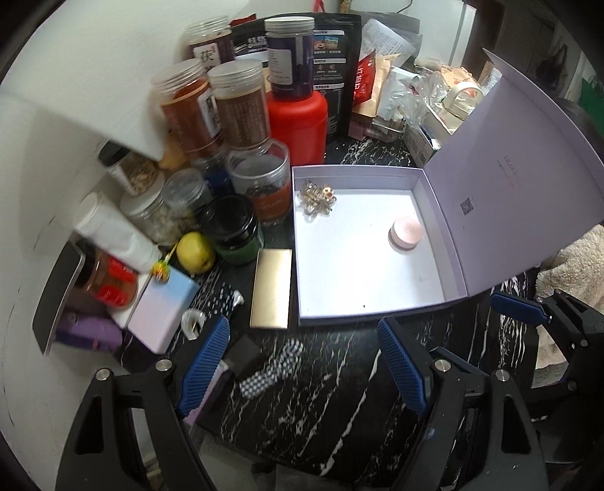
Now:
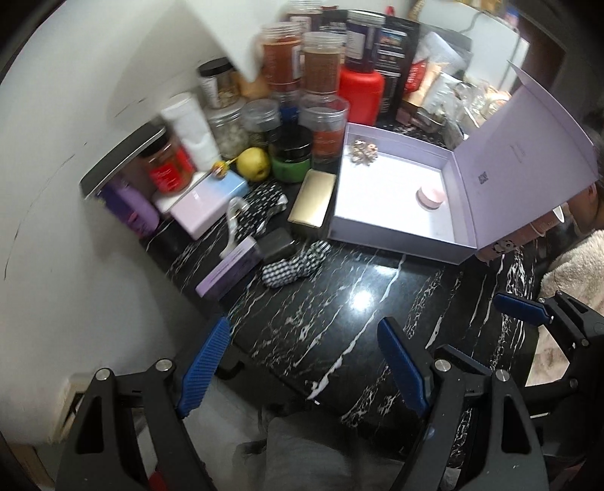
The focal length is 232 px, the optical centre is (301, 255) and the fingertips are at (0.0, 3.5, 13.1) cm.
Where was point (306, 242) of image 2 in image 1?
[276, 337]
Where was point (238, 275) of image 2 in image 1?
[217, 391]
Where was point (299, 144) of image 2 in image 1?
[240, 224]
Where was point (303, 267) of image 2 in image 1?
[280, 376]
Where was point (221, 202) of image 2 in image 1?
[173, 312]
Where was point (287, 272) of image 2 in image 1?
[265, 384]
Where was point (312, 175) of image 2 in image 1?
[263, 256]
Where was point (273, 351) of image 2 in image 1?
[275, 448]
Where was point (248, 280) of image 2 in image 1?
[229, 390]
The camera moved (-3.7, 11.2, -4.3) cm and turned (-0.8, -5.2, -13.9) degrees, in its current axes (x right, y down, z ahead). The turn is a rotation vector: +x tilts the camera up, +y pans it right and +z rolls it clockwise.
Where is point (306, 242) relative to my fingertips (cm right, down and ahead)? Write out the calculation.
In image 1: (276, 337)
Lens distortion: small
Without the rotation = (276, 337) rotated by (0.8, 5.2, 13.9) degrees = (279, 327)
Disparity in y = 327 − 242 = 85 px
Pixels from centre = 327 − 255 = 72 px
Depth = (focal length × move down − pixels from centre × move ahead) ÷ disparity = (232 × 11.2 − 72 × (-4.3)) ÷ 85 = (2598.4 − (-309.6)) ÷ 85 = 2908 ÷ 85 = 34.2 cm
Right of the camera = (x − centre x) × depth ÷ focal length = (306 − 301) × 34.2 ÷ 232 = 0.7 cm
Down from the camera = (y − centre y) × depth ÷ focal length = (242 − 255) × 34.2 ÷ 232 = -1.9 cm
From the fingertips = (right, down, depth) − fingertips = (0.7, -1.9, 34.2) − (0.0, 3.5, 13.1) = (0.7, -5.4, 21.1) cm
Would the fingertips close on that exact spot? no
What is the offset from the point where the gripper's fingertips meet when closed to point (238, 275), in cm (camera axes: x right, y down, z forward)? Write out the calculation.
In image 1: (217, 391)
Lens distortion: too large to triangulate
Estimated depth ≈ 28.8 cm
Right of the camera ≈ -8.0 cm
Down from the camera ≈ 2.5 cm
From the fingertips = (right, down, depth) − fingertips = (-8.0, 2.5, 28.8) − (0.0, 3.5, 13.1) = (-8.0, -1.0, 15.7) cm
Would the fingertips close on that exact spot? no
